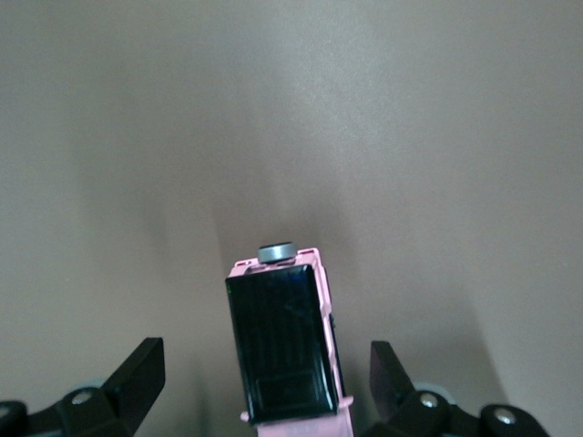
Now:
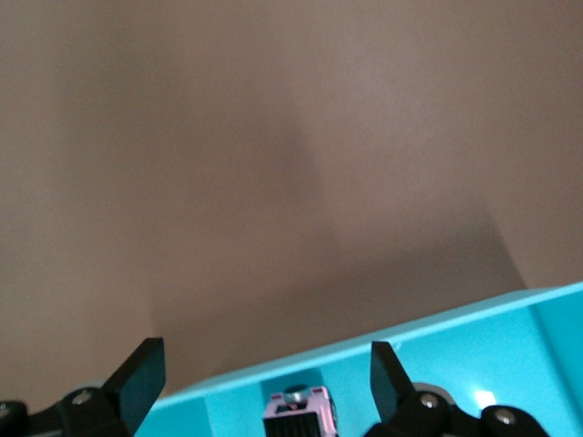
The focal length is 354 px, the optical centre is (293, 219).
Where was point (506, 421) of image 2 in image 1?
on the gripper
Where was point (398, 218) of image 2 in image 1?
[341, 316]
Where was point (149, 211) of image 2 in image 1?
out of view
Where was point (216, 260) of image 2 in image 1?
[69, 368]
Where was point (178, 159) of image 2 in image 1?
[8, 204]
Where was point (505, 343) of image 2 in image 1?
out of view
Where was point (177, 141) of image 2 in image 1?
[5, 174]
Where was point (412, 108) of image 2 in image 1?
[367, 146]
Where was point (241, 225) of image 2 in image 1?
[108, 314]
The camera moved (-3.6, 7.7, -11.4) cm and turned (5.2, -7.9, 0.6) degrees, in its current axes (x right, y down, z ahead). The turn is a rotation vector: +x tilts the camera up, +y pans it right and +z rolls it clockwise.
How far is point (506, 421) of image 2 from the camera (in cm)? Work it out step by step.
Same point in image 1: it moves with the camera, so can't triangulate
Depth by eye ~ 9.3 cm
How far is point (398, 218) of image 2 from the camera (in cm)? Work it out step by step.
Same point in image 1: (341, 316)
Lens distortion: small
Without the rotation = (341, 316) rotated by (-5.2, 7.9, -0.6) degrees = (396, 354)
Shift in y = 354 - 218 = 136 px
Pixels from centre = 354 - 219 = 135 px
Depth = (focal length * move down - pixels from centre * move ahead) / shift = (354 * 7.7 - 135 * (-11.4)) / 136 = (2725.8 - (-1539)) / 136 = 4264.8 / 136 = 31.4 cm
